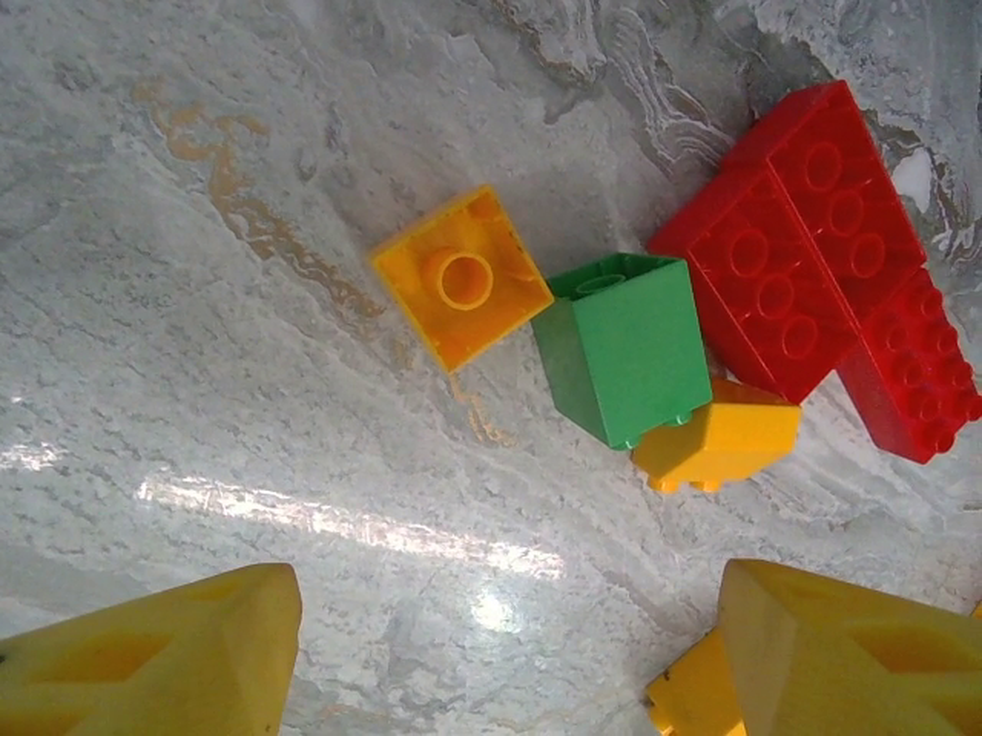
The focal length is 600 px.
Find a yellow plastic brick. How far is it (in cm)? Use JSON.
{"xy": [458, 269], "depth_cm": 14.1}
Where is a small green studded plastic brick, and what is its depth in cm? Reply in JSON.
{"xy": [619, 338], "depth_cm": 14.2}
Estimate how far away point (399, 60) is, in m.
0.142
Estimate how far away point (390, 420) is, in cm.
16.1
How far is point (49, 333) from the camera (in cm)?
13.1
